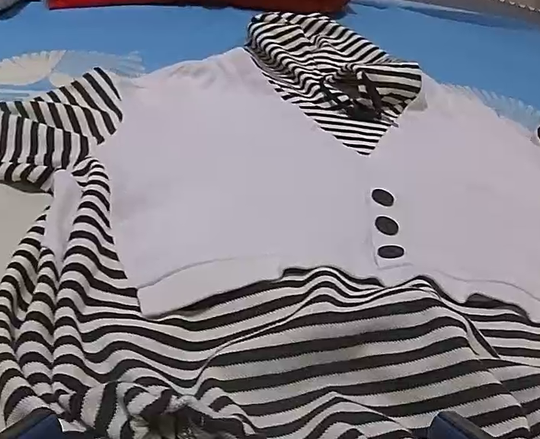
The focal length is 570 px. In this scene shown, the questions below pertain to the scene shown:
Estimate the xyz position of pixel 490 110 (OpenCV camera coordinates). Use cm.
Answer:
(30.6, -15.6, 74.2)

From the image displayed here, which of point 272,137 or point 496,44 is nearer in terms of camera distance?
point 272,137

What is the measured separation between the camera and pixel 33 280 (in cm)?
35.7

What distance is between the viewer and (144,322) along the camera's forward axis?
1.125ft

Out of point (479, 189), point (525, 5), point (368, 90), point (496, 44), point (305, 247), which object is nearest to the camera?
point (305, 247)

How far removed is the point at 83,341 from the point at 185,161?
0.751 feet

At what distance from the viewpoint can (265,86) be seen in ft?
2.253

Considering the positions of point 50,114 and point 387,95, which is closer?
point 50,114

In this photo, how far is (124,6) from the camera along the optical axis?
0.997 meters

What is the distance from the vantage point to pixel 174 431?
0.789ft

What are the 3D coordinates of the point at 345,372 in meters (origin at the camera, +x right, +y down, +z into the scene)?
(0.044, 0.088, 0.321)

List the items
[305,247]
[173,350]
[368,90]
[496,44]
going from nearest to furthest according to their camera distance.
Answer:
[173,350] < [305,247] < [368,90] < [496,44]

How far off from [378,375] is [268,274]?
0.331ft

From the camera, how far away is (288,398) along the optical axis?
0.307 meters

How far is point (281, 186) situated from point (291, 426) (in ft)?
0.829

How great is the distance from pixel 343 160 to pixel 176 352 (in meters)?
0.295

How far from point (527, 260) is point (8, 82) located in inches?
25.13

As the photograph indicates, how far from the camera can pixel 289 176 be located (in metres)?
0.516

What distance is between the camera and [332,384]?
1.039 feet

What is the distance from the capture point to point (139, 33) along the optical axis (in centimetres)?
86.2

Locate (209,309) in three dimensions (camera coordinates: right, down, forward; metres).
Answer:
(-0.039, 0.058, 0.361)

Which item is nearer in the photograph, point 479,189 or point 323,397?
point 323,397

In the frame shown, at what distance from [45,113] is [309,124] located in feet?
0.922
